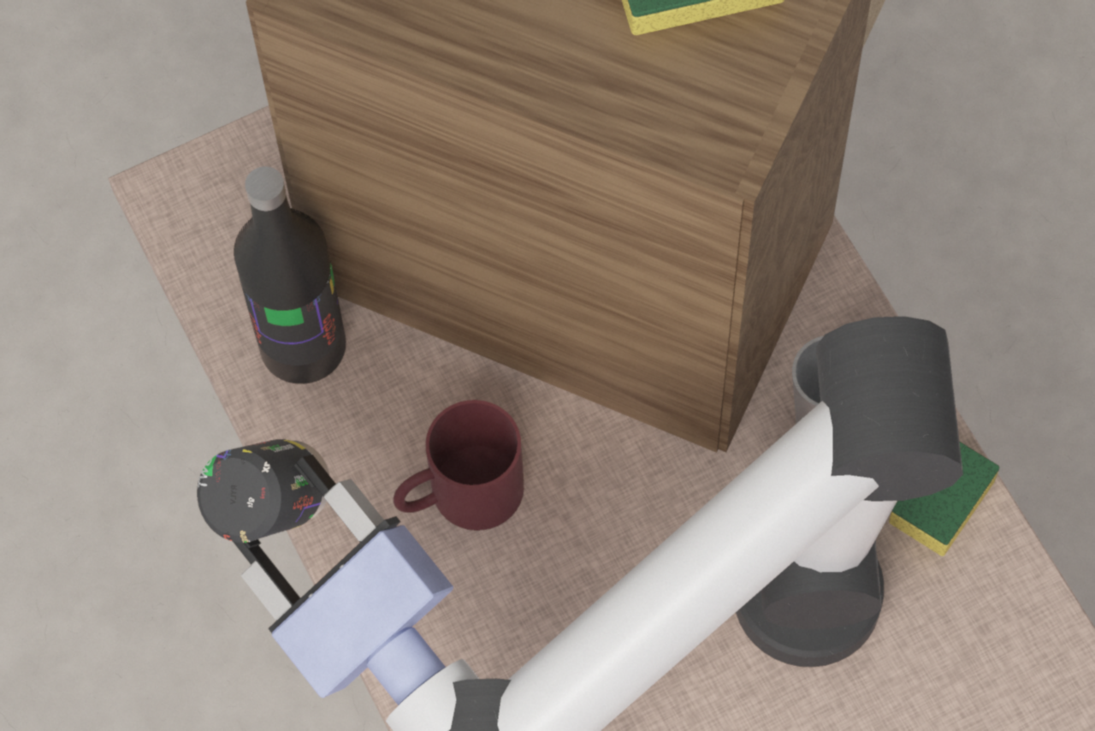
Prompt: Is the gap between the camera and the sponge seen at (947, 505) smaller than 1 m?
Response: No.

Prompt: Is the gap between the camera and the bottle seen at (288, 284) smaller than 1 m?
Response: No.

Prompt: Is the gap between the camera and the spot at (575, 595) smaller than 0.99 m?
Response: No.

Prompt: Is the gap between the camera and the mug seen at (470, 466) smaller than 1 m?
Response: No.

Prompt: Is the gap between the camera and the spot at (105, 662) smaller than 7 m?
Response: Yes.

